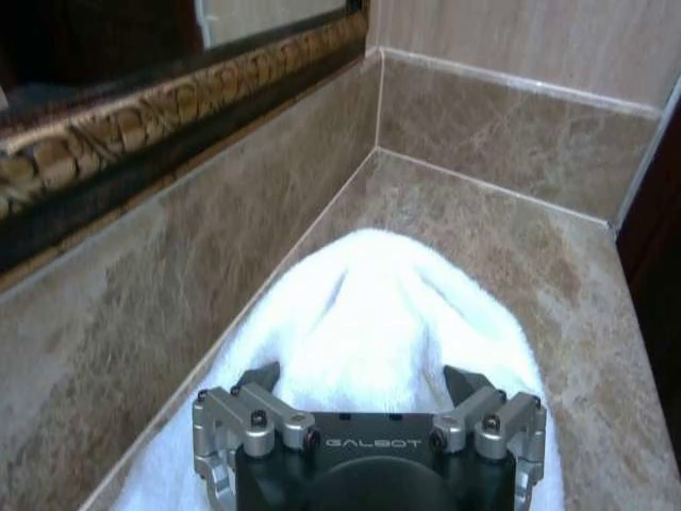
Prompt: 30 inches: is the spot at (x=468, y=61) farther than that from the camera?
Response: no

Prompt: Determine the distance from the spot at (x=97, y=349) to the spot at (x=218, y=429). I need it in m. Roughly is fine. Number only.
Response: 0.09

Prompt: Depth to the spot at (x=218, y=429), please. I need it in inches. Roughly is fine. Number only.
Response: 6

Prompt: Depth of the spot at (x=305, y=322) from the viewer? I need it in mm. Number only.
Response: 196

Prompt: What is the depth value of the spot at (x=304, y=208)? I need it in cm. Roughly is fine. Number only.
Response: 38

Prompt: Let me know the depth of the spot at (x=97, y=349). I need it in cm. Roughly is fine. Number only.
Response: 20

